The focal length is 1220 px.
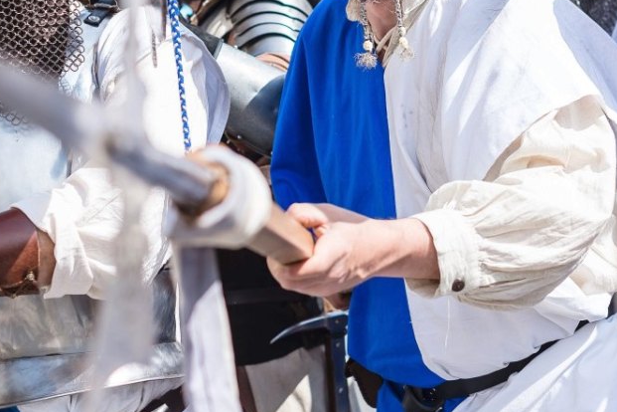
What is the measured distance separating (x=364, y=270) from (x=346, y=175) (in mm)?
965

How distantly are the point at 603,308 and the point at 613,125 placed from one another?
425 millimetres

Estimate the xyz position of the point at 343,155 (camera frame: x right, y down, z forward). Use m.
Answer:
(0.09, -0.12, 3.02)

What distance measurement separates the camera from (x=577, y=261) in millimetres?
2382

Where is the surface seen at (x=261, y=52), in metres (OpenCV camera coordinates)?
(-0.16, -0.52, 4.10)

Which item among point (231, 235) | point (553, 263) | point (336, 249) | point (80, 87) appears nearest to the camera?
point (231, 235)

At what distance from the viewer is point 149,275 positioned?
251 cm

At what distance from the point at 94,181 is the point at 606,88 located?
1.11 metres

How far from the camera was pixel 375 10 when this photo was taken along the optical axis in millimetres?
2881

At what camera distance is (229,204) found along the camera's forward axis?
1.55 m

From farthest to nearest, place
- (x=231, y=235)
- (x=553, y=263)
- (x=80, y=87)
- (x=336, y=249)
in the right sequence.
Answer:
(x=80, y=87), (x=553, y=263), (x=336, y=249), (x=231, y=235)

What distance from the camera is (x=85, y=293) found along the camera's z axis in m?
2.50

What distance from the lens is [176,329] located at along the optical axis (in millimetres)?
2815

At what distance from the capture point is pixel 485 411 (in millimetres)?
2701

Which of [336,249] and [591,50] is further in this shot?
[591,50]

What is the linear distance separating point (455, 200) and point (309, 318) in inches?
73.9

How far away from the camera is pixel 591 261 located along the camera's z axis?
2.69 metres

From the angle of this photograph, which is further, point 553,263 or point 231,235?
point 553,263

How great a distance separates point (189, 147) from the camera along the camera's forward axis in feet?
8.30

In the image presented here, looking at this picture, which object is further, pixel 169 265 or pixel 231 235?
pixel 169 265

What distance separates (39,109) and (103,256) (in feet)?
3.60

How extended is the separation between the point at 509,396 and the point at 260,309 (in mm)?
1524

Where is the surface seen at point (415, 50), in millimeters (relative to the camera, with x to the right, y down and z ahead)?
(243, -352, 2742)
